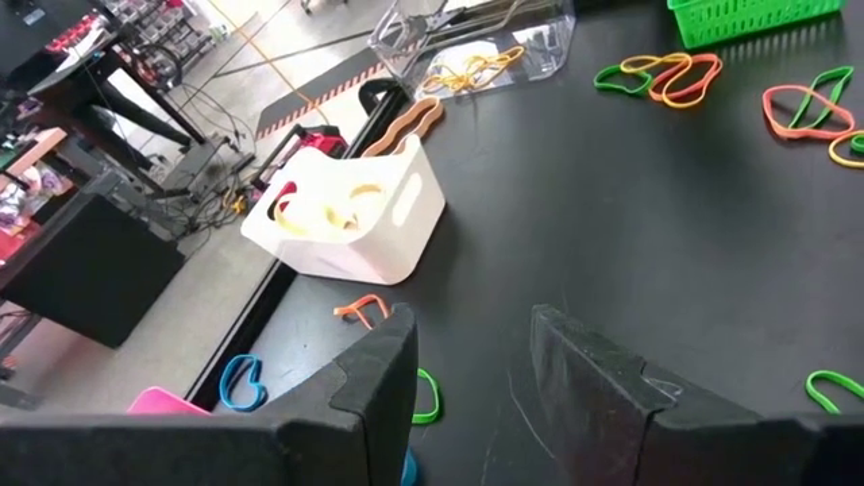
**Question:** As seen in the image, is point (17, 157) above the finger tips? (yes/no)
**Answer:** yes

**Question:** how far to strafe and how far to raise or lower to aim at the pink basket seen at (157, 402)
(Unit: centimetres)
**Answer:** 26.0 centimeters to the left; 20.8 centimeters down

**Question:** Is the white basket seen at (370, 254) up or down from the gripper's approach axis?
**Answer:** down

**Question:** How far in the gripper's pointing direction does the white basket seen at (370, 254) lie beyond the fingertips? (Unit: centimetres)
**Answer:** 27.1 centimeters

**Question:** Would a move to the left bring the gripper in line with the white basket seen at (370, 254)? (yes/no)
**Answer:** yes

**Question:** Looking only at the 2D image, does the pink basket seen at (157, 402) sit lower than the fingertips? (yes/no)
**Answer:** yes

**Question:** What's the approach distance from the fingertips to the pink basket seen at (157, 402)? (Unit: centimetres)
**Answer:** 21.9 centimeters

